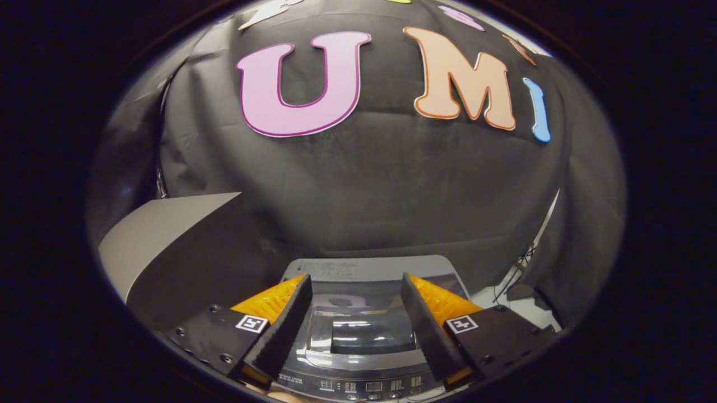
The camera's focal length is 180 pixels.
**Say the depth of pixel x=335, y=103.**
29.5 centimetres

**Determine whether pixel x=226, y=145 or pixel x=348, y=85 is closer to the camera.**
pixel x=348, y=85

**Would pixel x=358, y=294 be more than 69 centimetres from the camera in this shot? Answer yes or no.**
no

